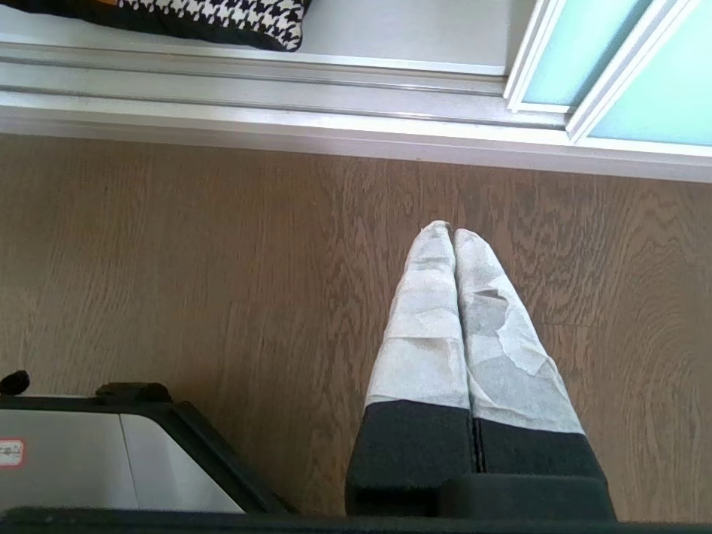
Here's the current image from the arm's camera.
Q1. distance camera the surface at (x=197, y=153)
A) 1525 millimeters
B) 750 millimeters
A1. B)

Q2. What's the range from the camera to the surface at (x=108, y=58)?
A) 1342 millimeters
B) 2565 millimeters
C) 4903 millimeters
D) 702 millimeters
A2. D)

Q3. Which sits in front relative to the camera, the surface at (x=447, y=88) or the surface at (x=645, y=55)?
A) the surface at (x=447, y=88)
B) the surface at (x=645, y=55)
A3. B)

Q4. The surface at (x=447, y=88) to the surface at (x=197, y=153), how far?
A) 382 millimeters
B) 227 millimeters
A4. A)

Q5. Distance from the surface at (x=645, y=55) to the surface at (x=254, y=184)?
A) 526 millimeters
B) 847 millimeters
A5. A)

